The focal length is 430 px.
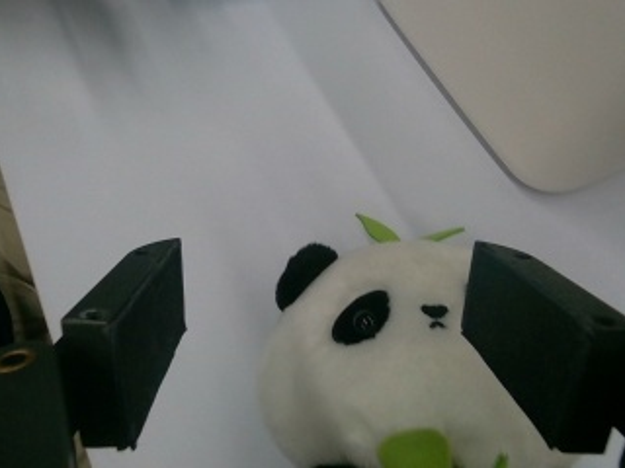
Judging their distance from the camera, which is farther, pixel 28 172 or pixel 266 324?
pixel 28 172

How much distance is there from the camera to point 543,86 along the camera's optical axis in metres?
0.246

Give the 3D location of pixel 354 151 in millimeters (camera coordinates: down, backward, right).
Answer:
(-60, -308, 30)

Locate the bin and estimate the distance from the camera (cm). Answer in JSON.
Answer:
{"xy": [553, 88], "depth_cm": 24.1}

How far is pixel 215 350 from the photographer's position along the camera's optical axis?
0.820 feet

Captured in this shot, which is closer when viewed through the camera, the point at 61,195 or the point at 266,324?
the point at 266,324

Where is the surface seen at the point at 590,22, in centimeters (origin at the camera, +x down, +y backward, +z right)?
(-9.9, -20.6, 12.9)

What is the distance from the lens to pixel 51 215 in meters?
0.277

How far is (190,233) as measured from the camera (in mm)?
278

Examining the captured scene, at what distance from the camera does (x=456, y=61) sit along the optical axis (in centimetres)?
30.1

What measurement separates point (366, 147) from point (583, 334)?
0.253m

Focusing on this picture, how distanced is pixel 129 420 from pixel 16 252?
395 millimetres

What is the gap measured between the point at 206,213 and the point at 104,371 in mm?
225

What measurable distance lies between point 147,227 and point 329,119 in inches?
5.99

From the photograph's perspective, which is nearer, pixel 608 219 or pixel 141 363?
pixel 141 363

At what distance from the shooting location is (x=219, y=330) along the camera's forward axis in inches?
10.02

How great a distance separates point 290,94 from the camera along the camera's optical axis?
1.068 feet

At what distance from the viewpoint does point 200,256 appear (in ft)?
0.892
